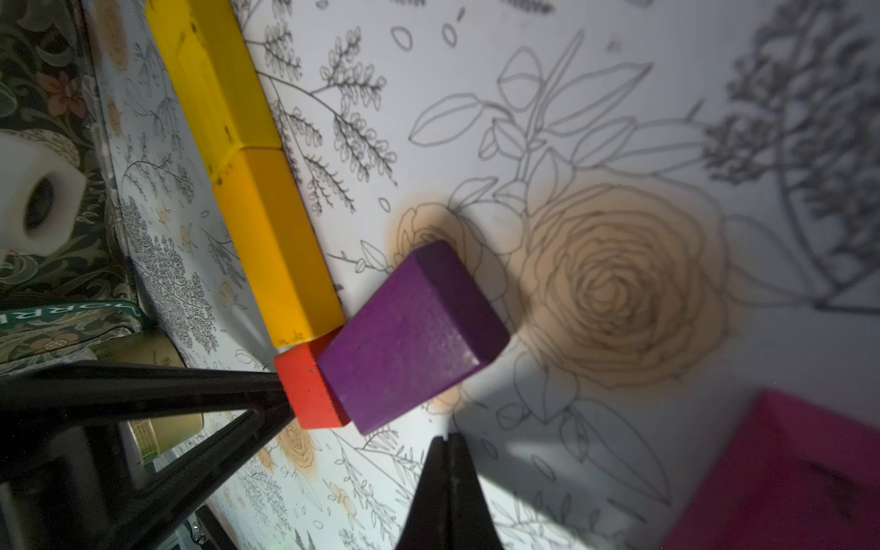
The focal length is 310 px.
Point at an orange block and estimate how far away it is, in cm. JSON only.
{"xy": [316, 405], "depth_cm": 10.8}
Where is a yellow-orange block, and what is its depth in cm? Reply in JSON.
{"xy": [255, 188], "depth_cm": 9.8}
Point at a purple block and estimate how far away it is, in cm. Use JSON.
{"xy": [426, 333], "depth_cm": 7.2}
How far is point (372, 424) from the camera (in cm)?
9.2
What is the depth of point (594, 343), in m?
0.067
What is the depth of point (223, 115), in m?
0.097
